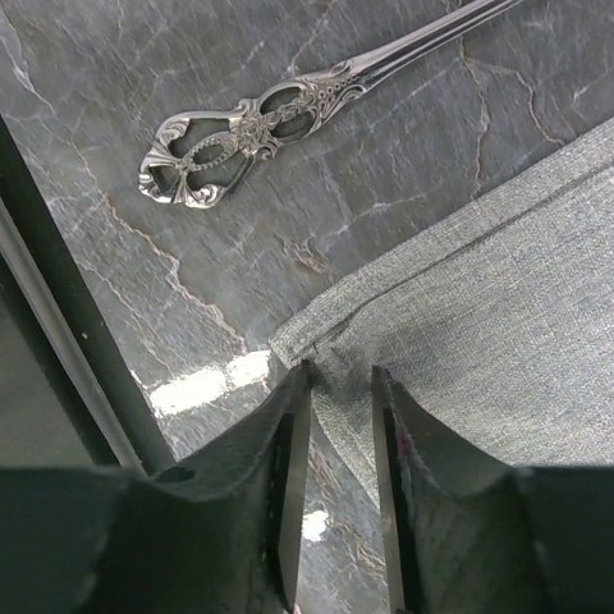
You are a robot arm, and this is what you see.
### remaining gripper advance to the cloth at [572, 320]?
Looks like 0.014 m.

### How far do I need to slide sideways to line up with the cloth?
For the cloth: 0.070 m to the right.

